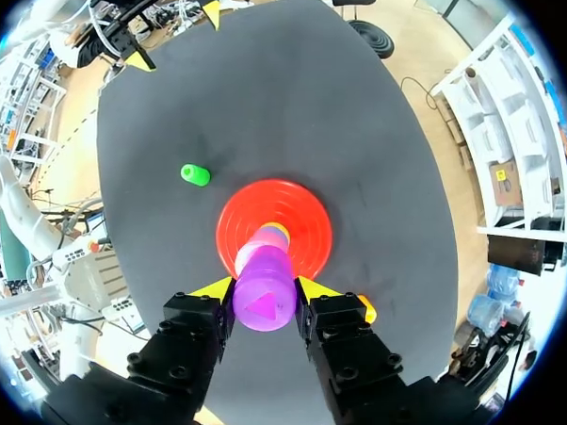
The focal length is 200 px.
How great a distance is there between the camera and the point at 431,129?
95.5cm

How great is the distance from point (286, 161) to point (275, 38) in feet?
0.924

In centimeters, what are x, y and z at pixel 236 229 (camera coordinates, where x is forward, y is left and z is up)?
(27.5, 6.5, -2.4)

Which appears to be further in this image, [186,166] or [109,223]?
[109,223]

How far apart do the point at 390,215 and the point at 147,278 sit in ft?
1.487

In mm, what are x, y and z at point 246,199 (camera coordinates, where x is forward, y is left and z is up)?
(277, 52, 19)

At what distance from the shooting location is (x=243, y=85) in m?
0.298

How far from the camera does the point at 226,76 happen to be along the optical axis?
298mm

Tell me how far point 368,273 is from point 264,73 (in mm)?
389

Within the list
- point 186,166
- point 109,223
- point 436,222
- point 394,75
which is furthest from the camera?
point 394,75

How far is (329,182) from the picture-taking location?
29.4 cm

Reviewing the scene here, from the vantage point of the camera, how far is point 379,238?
0.956 feet

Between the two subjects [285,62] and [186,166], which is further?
[285,62]

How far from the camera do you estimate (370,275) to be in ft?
0.959

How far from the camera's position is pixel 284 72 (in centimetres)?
29.4

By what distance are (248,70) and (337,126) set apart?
0.197 meters

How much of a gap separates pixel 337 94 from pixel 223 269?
349 mm

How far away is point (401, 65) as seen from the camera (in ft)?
3.121

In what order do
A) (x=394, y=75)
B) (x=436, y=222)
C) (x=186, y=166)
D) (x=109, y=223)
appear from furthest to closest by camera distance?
(x=394, y=75) > (x=109, y=223) > (x=436, y=222) > (x=186, y=166)

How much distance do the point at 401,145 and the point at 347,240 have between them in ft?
0.627

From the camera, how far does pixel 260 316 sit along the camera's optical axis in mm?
74

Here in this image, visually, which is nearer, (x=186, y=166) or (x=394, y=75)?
(x=186, y=166)

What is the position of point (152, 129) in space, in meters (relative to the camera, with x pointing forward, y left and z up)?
(0.304, 0.256, 0.163)
